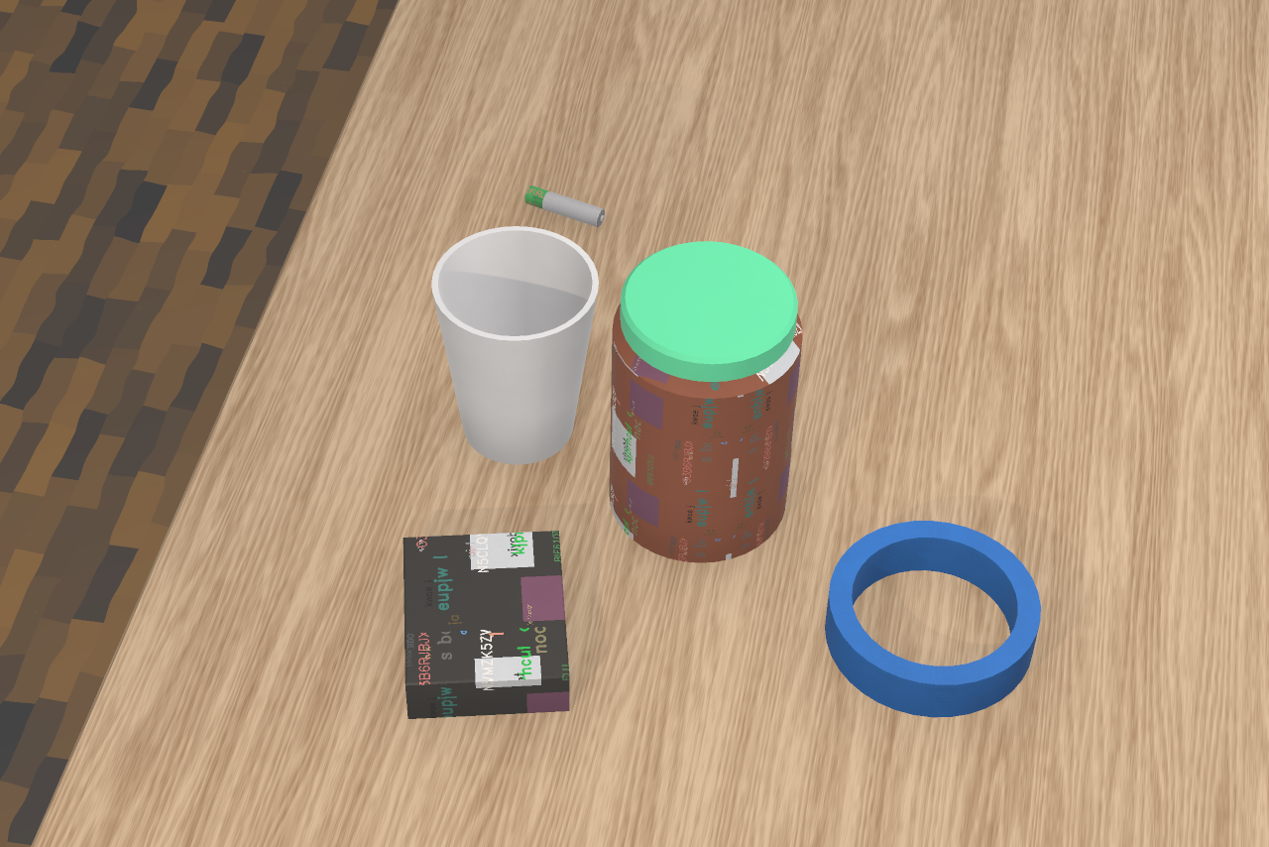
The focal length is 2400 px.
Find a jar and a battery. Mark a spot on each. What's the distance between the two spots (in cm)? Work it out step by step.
Jar: pixel (703, 401), depth ≈ 105.6 cm
Battery: pixel (564, 205), depth ≈ 130.4 cm
Offset in the image plane ≈ 12.8 cm
Depth offset = 130.4 - 105.6 = 24.8 cm
Total distance = sqrt(offset in the image plane^2 + depth offset^2) = sqrt(12.8^2 + 24.8^2) = 27.9 cm
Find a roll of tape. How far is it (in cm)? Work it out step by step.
Position in the image: (912, 677)
Opposite edges: (827, 605), (1037, 632)
Size in pixels = sqrt((1037 - 827)^2 + (632 - 605)^2) = 212 px
Real size ≈ 9.6 cm
Depth = focal length * real size / size in pixels = 2400 * 9.6 / 212 = 108.7 cm
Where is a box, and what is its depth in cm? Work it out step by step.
Position in the image: (485, 625)
Opposite edges: (404, 628), (565, 621)
Size in pixels = sqrt((565 - 404)^2 + (628 - 621)^2) = 161 px
Real size ≈ 7.2 cm
Depth = focal length * real size / size in pixels = 2400 * 7.2 / 161 = 107.3 cm
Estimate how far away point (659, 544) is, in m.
1.133
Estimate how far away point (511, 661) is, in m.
1.068
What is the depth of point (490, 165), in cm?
134.0
